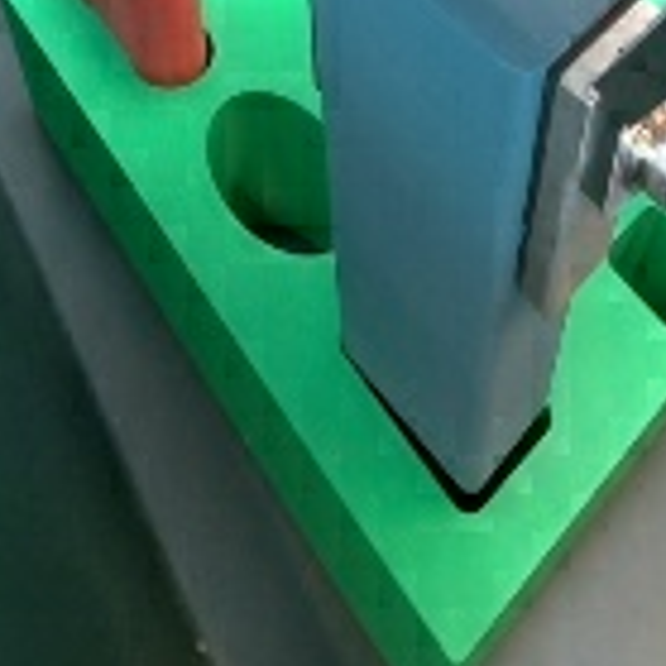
The z-distance from the camera to the green board @ [333, 481] is 187 mm.
Taking depth into account, point [328, 586] and the green board @ [333, 481] are 50 mm apart.
Taking depth into account, point [615, 26] and point [658, 654] are 163 mm apart.
A string stretched from point [519, 510] to point [285, 131] would measure 123 mm.
In camera coordinates, point [596, 409] has a depth of 196 mm.
Compared with point [615, 26], point [285, 131] is farther from the lens by 140 mm.
Along the viewing axis, point [328, 586] lies beyond point [519, 510] by 43 mm.
From the look of it, point [658, 654] is 219 mm from the camera.
